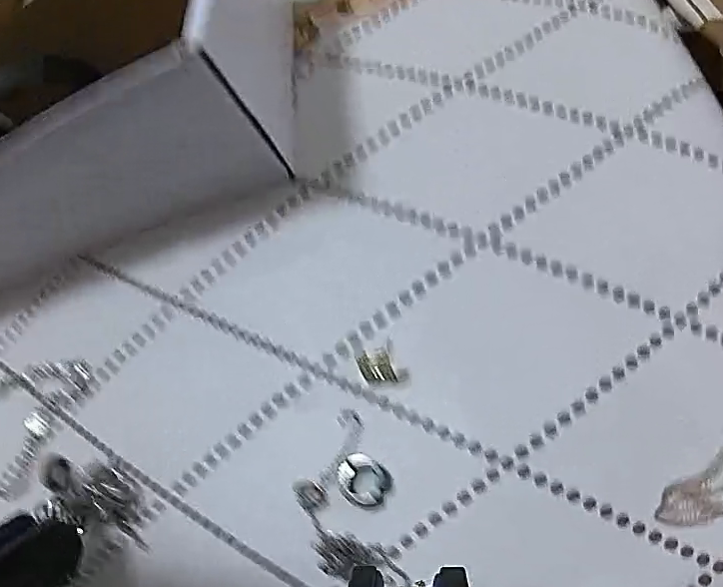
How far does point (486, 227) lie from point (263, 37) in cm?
10.9

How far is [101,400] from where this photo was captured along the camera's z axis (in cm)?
20.8

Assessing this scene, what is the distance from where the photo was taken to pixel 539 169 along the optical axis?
0.621ft

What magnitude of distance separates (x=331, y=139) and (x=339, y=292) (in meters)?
0.06

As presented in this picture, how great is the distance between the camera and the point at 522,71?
0.21 m

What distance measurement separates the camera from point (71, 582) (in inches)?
7.19

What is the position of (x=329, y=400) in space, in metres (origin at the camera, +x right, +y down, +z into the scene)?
(-0.010, 0.031, 0.179)

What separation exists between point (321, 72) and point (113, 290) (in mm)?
118

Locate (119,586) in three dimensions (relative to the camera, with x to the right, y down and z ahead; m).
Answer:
(-0.083, 0.093, 0.176)

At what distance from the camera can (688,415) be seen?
0.472ft

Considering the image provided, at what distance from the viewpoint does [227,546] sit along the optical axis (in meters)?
0.17

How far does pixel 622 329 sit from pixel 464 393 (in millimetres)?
48

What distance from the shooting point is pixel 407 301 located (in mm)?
184

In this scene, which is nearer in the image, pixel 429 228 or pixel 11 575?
pixel 11 575

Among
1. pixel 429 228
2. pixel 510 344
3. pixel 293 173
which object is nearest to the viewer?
pixel 510 344

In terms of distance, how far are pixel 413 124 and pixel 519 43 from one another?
54mm

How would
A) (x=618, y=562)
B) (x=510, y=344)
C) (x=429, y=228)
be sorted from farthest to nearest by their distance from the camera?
(x=429, y=228) > (x=510, y=344) > (x=618, y=562)

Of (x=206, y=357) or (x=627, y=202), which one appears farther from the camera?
(x=206, y=357)

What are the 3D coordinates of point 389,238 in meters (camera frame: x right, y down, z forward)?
(0.009, -0.018, 0.196)

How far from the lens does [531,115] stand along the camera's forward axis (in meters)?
0.20

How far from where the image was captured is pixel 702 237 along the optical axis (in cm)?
16.3

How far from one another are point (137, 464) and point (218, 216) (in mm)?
93

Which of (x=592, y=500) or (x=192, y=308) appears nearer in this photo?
(x=592, y=500)
